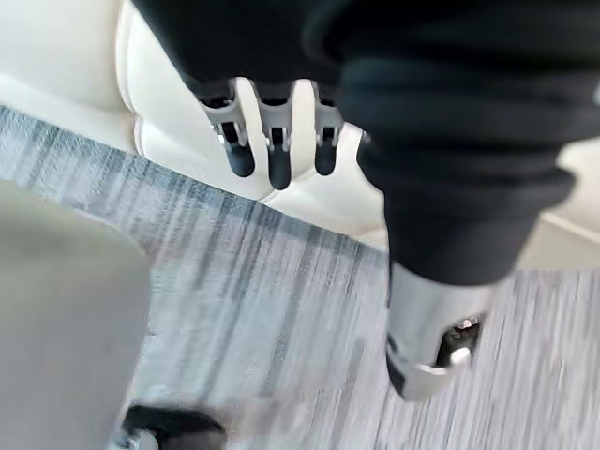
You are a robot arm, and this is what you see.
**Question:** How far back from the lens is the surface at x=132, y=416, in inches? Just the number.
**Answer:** 21

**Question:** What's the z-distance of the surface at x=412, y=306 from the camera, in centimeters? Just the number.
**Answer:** 7

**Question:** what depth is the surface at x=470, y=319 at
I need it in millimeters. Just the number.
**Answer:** 71

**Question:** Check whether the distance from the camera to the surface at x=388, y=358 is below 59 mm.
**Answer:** no

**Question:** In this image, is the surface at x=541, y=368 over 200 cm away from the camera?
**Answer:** no

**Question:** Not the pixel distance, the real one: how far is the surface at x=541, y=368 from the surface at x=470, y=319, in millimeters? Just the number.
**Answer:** 1366

